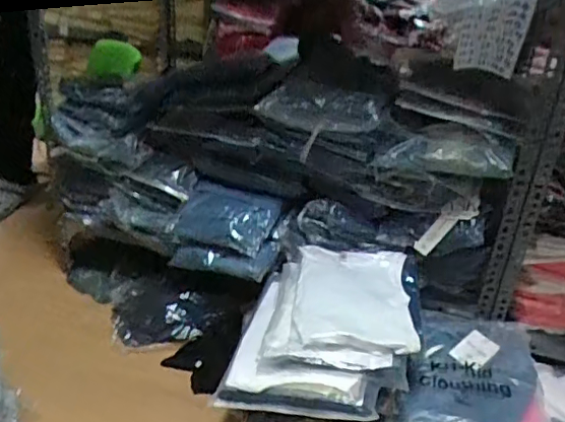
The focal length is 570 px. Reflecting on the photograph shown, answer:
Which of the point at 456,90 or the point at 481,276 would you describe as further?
the point at 481,276

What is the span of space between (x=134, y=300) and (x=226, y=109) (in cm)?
48.9

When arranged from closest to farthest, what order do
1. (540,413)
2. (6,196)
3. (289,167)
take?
(540,413)
(289,167)
(6,196)

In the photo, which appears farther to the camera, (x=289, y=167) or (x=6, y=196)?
(x=6, y=196)

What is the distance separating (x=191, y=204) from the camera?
1202 mm

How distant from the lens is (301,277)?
1.086 meters

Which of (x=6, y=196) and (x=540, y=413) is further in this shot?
(x=6, y=196)

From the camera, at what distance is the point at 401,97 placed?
3.294 feet

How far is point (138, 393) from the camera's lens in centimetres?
110.3

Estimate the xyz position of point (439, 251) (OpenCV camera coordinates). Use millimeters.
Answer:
(299, 76, 1083)

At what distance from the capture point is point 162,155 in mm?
1251

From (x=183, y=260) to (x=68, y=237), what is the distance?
1.098 feet

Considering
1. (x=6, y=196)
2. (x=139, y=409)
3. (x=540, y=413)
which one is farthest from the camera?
(x=6, y=196)

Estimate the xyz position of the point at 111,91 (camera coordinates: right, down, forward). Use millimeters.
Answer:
(-368, -256, 1221)

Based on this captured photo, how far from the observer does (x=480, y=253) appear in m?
1.065

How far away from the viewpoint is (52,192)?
4.280 feet

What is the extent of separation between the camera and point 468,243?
106.2 cm

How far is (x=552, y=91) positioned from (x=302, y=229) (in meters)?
0.529

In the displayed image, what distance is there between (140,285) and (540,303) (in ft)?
2.759

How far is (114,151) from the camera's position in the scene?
1.230 metres

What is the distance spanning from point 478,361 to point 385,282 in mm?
213

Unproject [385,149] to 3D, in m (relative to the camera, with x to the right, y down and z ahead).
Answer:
(0.188, -0.112, 1.034)

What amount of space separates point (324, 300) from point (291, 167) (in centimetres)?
31.6
